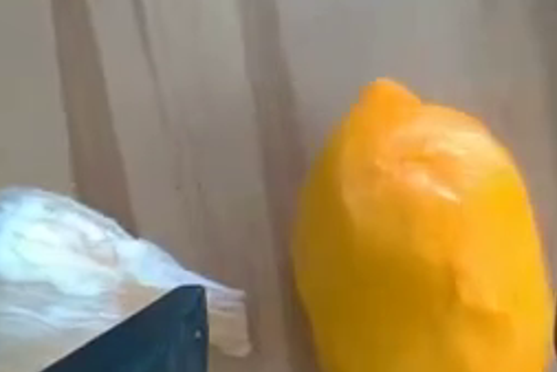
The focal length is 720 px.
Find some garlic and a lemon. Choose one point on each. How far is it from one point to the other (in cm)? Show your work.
Garlic: pixel (51, 285), depth ≈ 13.0 cm
Lemon: pixel (423, 274), depth ≈ 12.4 cm
Offset across the image ≈ 6.7 cm
Depth offset = 13.0 - 12.4 = 0.6 cm
Distance = √(offset across the image² + depth offset²) = √(6.7² + 0.6²) = 6.7 cm
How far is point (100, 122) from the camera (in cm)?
16.6
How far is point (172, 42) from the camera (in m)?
0.168
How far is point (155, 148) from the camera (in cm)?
16.7
